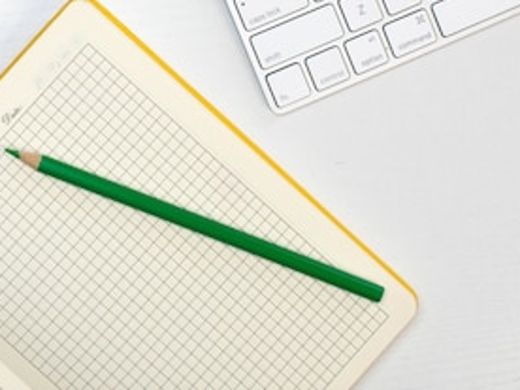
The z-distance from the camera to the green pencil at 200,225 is 73.7 centimeters.
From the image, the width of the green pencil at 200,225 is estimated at 0.8 centimeters.
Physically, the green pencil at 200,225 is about 18.0 centimeters in length.
